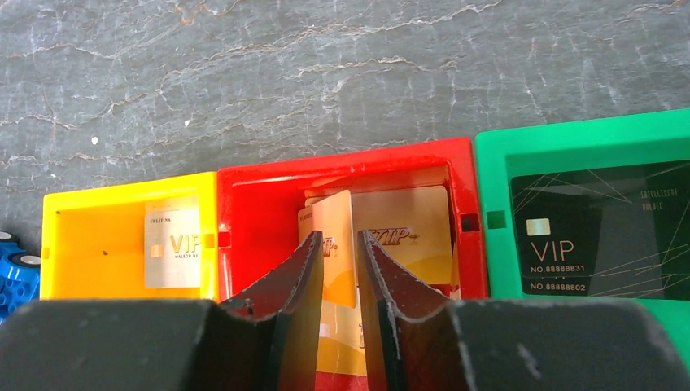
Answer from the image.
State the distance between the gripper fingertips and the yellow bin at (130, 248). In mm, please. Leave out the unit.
175

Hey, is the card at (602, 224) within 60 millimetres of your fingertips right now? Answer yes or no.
no

